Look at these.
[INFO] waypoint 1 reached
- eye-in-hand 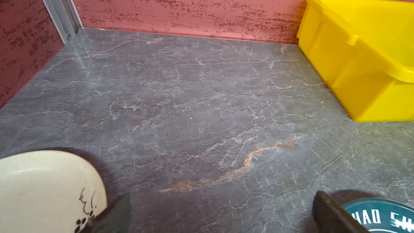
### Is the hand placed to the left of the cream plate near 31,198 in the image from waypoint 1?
no

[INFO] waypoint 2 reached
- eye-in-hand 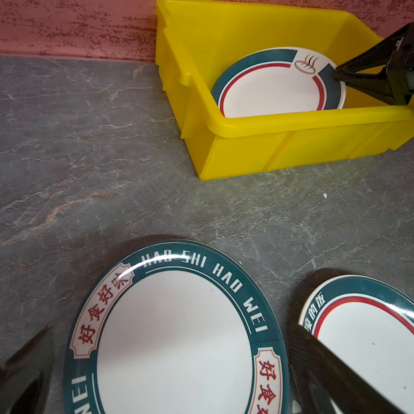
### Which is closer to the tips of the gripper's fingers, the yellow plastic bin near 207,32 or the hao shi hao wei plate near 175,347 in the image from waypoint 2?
hao shi hao wei plate

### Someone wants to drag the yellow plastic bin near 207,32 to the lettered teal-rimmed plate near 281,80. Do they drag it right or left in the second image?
right

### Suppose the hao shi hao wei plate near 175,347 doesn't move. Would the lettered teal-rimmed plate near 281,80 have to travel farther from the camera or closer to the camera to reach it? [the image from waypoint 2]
closer

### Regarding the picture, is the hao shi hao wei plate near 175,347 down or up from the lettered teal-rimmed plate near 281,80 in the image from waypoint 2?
down

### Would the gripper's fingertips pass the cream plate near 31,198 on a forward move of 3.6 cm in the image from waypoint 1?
no

